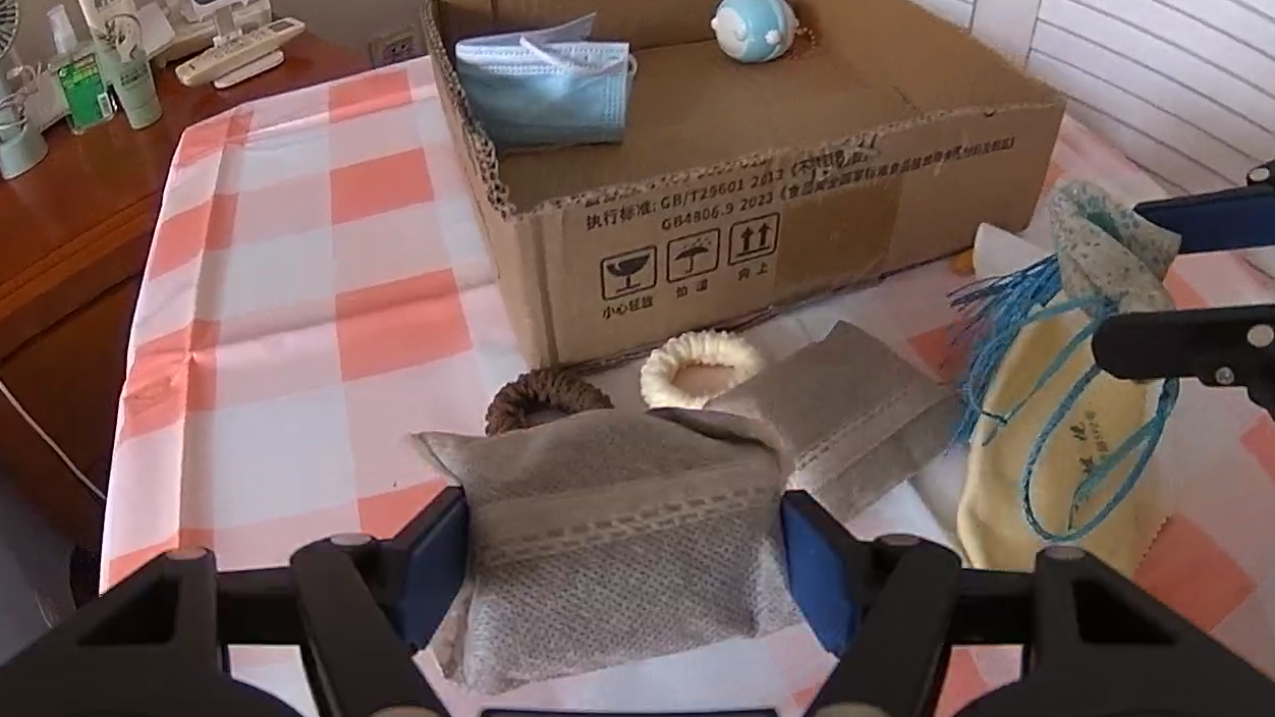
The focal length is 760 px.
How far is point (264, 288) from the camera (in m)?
0.33
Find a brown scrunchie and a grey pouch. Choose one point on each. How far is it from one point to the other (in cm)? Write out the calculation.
Brown scrunchie: pixel (543, 391), depth ≈ 26.9 cm
Grey pouch: pixel (848, 409), depth ≈ 24.1 cm
Gap in the image plane ≈ 10.3 cm
Depth gap = 26.9 − 24.1 = 2.8 cm
Distance = √(gap in the image plane² + depth gap²) = √(10.3² + 2.8²) = 10.7 cm
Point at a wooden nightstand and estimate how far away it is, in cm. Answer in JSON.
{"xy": [39, 258], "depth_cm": 45.5}
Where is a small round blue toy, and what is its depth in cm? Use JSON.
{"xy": [752, 22], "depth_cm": 42.2}
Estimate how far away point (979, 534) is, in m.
0.22
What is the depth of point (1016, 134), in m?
0.29
